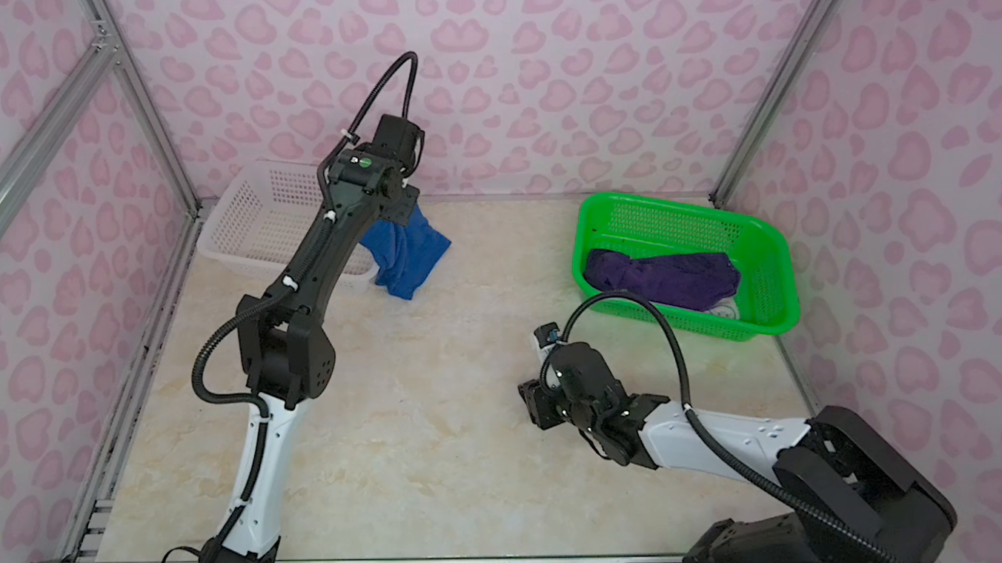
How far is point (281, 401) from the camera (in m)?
0.63
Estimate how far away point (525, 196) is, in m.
1.26
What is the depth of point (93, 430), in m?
0.93
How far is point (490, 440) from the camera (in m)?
0.90
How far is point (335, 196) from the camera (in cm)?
68.2
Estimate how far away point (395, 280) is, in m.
1.04
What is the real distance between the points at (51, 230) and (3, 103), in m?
0.20
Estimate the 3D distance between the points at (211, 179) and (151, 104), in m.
0.21
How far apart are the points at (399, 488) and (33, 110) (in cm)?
77.3
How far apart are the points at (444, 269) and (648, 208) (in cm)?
42.1
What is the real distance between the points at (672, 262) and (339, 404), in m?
0.70
